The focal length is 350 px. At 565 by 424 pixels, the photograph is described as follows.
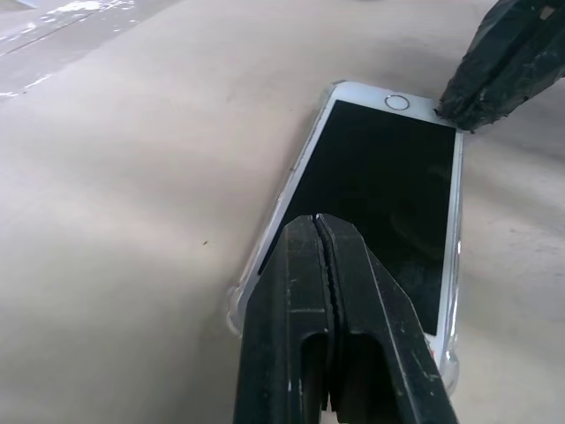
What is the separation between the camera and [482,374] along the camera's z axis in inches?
3.49

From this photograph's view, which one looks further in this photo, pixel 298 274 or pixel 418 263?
pixel 418 263

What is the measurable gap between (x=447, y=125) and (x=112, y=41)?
0.587 feet

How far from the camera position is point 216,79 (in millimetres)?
168

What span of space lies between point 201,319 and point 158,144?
7.6 cm

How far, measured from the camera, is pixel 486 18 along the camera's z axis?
5.38 inches

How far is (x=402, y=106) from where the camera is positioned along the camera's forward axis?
15.7cm

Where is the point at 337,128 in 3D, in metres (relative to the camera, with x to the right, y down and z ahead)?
(0.022, -0.035, 0.144)

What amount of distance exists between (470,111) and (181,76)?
13.1cm

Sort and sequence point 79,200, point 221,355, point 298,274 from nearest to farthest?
1. point 298,274
2. point 221,355
3. point 79,200

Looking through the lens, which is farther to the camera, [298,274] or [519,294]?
[519,294]

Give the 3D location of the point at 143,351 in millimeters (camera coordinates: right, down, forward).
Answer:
(-36, 36, 89)

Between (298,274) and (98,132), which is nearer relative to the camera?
(298,274)

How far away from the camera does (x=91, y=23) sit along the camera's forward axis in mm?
203

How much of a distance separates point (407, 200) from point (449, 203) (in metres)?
0.015

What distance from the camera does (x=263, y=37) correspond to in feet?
0.644

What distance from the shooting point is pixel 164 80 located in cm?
16.6

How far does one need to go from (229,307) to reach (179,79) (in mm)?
120

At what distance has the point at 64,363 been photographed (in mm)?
86

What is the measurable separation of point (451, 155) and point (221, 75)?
0.367 ft

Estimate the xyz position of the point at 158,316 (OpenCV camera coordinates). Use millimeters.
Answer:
(-34, 29, 95)

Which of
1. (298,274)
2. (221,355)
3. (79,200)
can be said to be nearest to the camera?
(298,274)

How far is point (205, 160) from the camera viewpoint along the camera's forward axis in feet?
0.437
